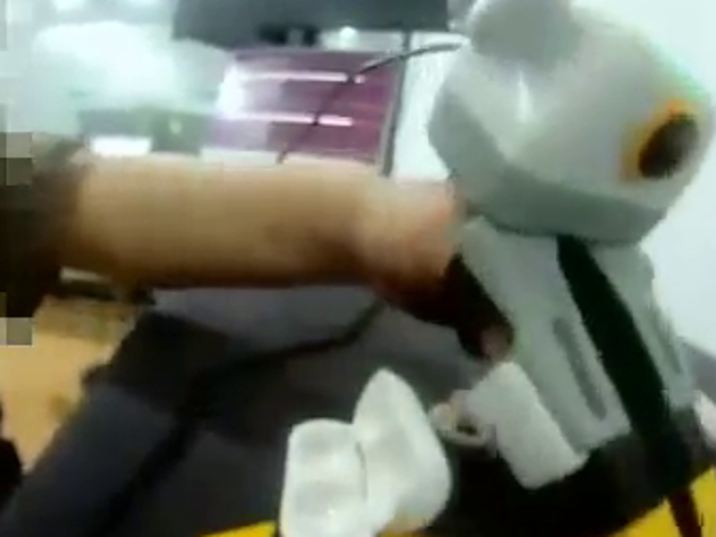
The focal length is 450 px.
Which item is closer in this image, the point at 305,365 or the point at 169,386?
the point at 169,386

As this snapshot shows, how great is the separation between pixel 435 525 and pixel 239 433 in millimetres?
85

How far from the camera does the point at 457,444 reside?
185 mm

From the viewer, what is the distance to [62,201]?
226mm

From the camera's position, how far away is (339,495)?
100mm

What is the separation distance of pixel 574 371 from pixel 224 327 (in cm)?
23.2

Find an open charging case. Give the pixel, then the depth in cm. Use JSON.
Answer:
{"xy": [361, 463], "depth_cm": 11.1}

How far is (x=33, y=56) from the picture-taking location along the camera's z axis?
195.7 cm

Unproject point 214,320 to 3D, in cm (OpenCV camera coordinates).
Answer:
(-9.7, 3.4, 29.4)

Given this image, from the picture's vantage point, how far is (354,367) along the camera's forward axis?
256 mm

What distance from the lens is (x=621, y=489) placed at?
0.081m

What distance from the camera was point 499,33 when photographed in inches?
3.65

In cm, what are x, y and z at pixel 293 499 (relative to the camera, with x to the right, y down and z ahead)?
(-1.5, 5.6, 9.8)

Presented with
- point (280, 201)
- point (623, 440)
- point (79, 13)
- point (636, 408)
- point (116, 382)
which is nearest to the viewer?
point (623, 440)

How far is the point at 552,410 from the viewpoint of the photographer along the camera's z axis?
91mm

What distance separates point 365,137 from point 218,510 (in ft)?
2.201

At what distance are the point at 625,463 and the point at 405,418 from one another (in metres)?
0.057

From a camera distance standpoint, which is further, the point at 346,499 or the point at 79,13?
the point at 79,13
